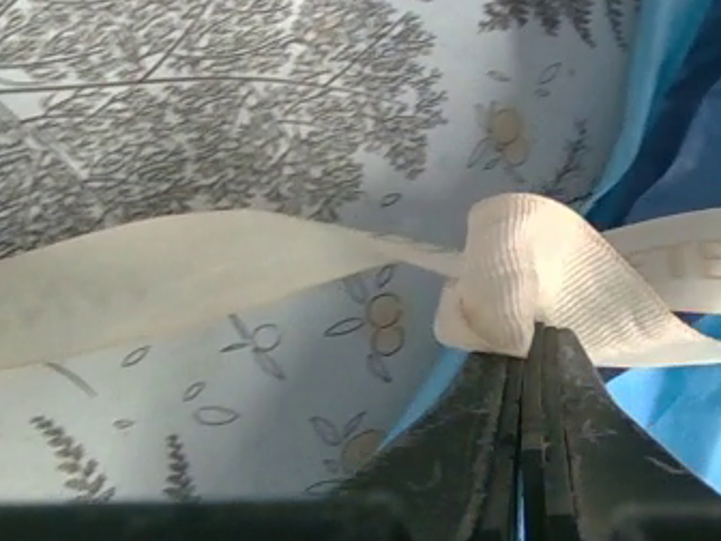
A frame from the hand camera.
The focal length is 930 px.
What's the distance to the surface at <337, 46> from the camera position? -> I'd estimate 0.227 meters.
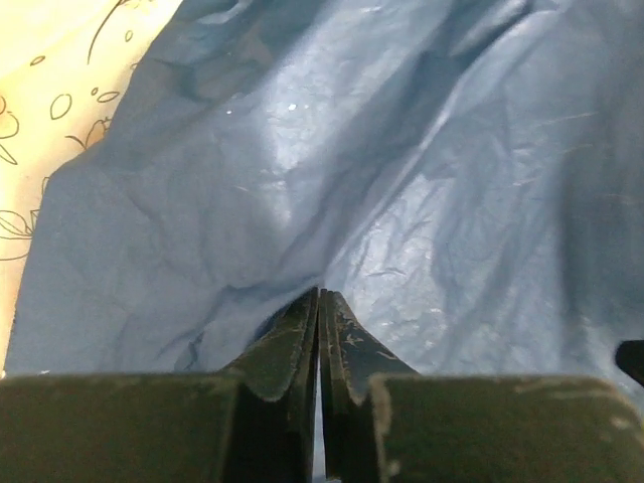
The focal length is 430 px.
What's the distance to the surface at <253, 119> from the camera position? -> I'd estimate 0.159 meters.
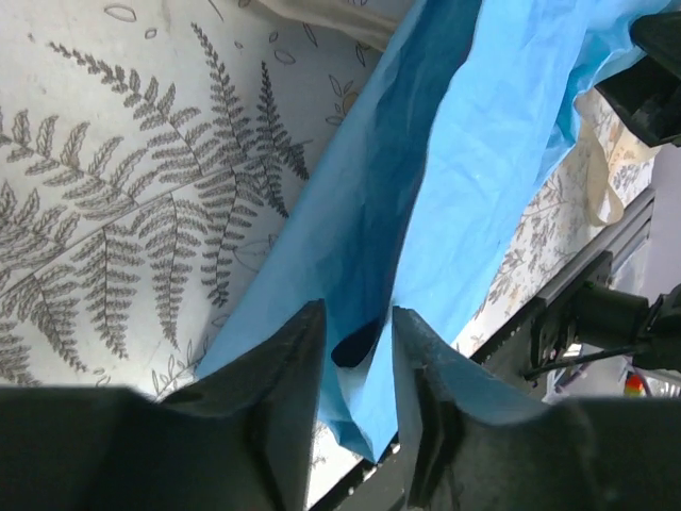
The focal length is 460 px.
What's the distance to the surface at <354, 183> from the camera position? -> I'd estimate 0.168 meters.
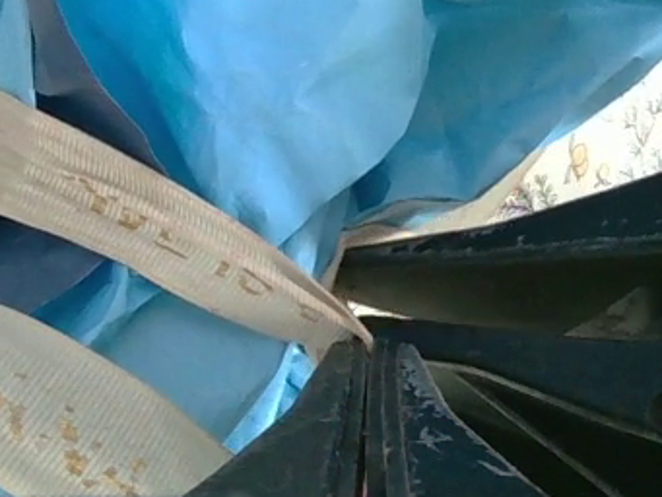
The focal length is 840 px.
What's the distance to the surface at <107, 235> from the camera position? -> I'd estimate 0.144 meters.
